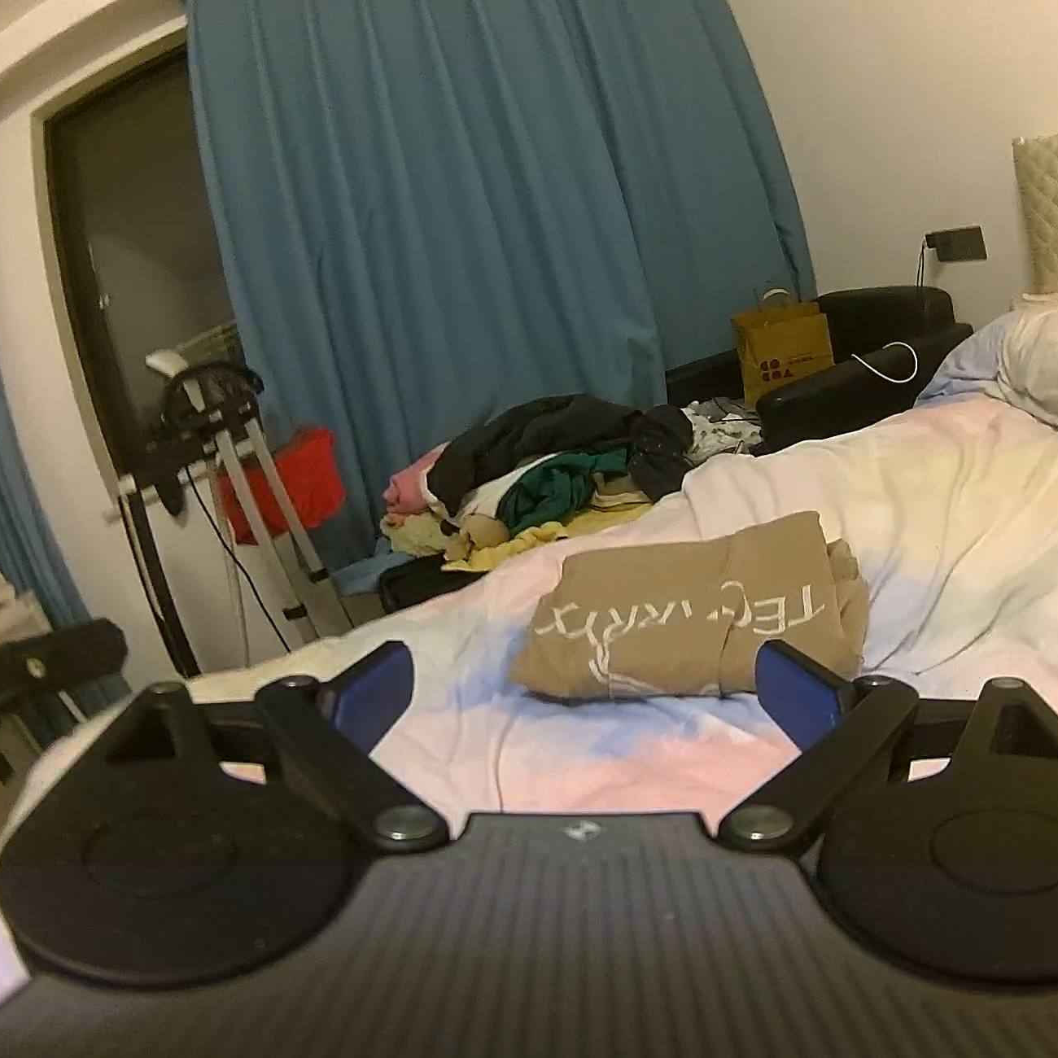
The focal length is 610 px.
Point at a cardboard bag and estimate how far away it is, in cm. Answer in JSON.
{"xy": [785, 343], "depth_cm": 153.3}
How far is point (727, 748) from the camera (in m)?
0.368
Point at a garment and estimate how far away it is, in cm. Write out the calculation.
Location: (658, 618)
Opposite edges: (526, 636), (865, 589)
Span in pixels = sqrt((865 - 526)**2 + (636 - 589)**2) = 342 px
Real span ~ 28.7 cm
Distance from the camera = focal length * real span / span in pixels = 610 * 28.7 / 342 = 51.2 cm
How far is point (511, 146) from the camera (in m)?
1.481
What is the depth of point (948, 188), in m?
1.174
